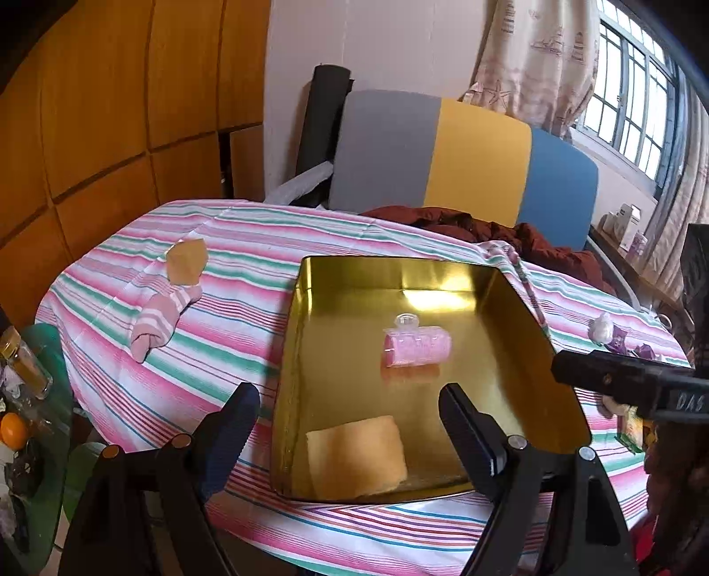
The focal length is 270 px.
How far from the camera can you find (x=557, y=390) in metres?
0.21

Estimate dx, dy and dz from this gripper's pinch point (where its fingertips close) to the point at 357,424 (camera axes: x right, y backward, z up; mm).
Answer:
(7, -55, -48)

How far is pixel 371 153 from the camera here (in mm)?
920

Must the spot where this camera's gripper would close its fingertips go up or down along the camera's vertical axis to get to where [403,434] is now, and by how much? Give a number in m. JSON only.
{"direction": "down", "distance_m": 0.075}

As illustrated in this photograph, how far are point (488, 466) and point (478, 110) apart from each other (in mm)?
1141

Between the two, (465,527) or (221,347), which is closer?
(465,527)

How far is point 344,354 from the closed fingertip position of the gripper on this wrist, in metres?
0.15

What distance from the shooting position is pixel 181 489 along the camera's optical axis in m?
0.05

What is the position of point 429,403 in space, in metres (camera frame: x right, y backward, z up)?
(0.078, -0.244, -0.090)

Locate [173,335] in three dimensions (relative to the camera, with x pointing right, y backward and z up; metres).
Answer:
(-0.215, -0.284, -0.031)

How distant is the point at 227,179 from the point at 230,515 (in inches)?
50.09

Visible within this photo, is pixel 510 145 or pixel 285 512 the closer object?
pixel 285 512

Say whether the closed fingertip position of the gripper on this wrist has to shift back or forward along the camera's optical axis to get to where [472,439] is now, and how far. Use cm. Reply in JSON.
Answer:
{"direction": "back", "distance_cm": 5.4}

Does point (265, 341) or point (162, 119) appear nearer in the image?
point (265, 341)

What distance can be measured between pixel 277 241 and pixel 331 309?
0.20 m

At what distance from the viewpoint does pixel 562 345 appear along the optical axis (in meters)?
0.31

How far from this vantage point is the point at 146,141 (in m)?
0.55

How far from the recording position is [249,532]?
14.4cm

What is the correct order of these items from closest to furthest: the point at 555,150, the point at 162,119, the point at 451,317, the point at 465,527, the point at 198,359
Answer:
the point at 465,527 < the point at 198,359 < the point at 451,317 < the point at 162,119 < the point at 555,150

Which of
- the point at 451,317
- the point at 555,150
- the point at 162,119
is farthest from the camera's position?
the point at 555,150

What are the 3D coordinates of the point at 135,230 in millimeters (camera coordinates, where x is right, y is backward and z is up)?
(-525, -499, 196)

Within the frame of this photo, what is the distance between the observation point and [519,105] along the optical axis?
74.0cm

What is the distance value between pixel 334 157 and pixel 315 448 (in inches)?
43.97

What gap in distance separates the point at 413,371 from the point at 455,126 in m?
0.97

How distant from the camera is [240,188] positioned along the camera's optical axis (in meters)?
1.17

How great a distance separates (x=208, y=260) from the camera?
0.41 metres

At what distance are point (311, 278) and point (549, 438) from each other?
342 mm
